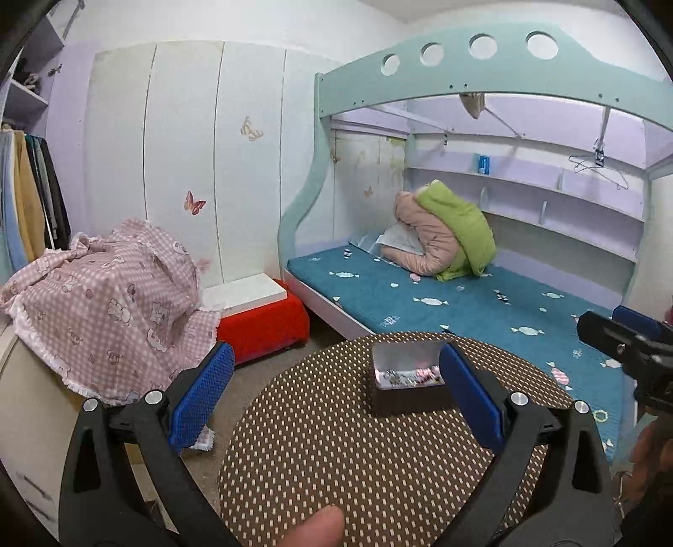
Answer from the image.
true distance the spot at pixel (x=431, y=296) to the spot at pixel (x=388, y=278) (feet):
0.9
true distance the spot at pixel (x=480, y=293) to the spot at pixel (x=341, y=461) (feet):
4.1
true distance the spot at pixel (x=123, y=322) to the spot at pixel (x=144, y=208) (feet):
2.7
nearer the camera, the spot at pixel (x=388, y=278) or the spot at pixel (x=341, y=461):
spot at pixel (x=341, y=461)
